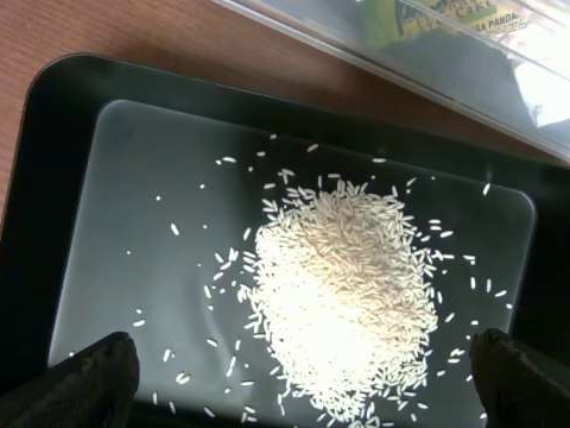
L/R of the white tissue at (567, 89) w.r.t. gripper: right
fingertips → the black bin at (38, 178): 15.5 centimetres
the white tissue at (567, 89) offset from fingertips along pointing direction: 12.5 centimetres
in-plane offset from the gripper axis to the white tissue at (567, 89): right: 13.1 centimetres, up: 4.5 centimetres
